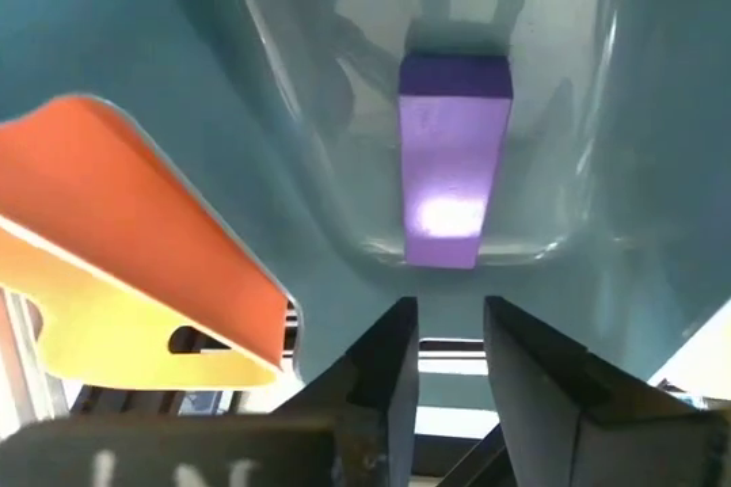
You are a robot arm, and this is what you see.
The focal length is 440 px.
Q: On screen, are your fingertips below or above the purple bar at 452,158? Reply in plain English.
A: In the picture, the fingertips are below the purple bar at 452,158.
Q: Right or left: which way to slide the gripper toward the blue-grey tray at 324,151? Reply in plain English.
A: To center on the blue-grey tray at 324,151, the arm must translate left.
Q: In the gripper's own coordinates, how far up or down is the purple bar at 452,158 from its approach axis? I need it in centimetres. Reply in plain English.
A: The up/down move of the end effector in its own frame that lines it up with the purple bar at 452,158 is 4 centimetres up.
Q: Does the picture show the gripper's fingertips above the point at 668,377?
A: Yes.
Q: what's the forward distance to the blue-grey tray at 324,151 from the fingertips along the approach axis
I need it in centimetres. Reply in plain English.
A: Along where the gripper points, the separation between its tips and the blue-grey tray at 324,151 is 3 centimetres.
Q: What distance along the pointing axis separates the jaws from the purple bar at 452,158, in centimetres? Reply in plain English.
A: Ignoring sideways offset, the purple bar at 452,158 is ahead of the fingertips along the tool axis by 1 centimetre.
